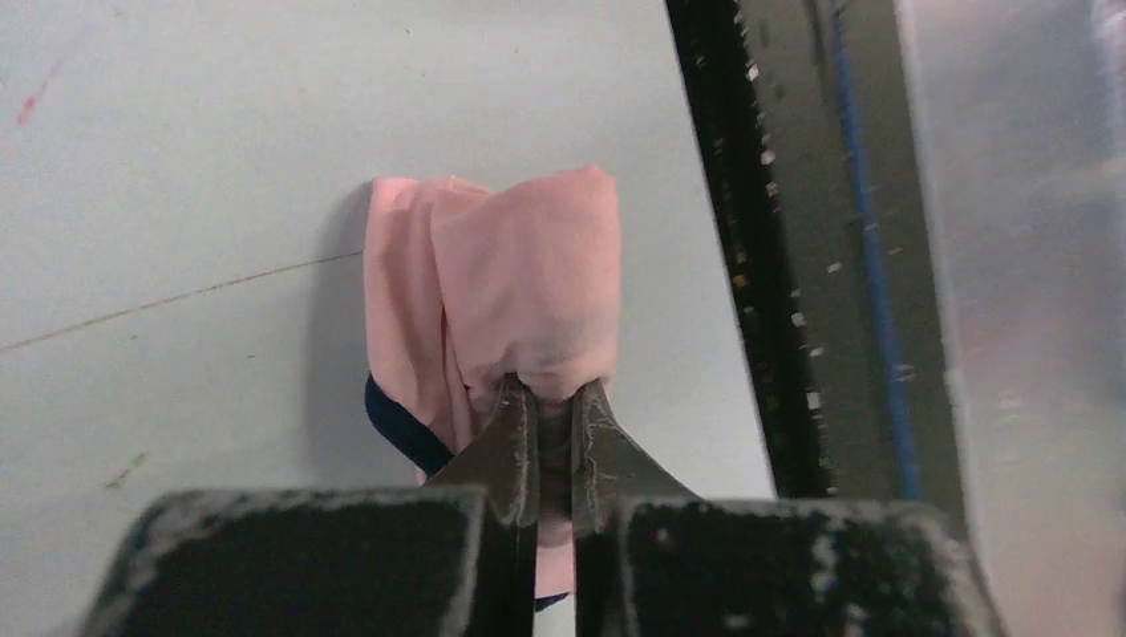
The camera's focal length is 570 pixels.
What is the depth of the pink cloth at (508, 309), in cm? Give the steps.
Physical size ≈ 5.8 cm
Edges: (367, 318), (619, 303)
Apparent size = √((619 − 367)² + (318 − 303)²) = 252 px
Depth = focal length × physical size / apparent size = 570 × 5.8 / 252 = 13.1 cm
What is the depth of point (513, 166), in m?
0.161
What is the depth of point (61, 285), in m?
0.105
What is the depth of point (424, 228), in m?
0.134
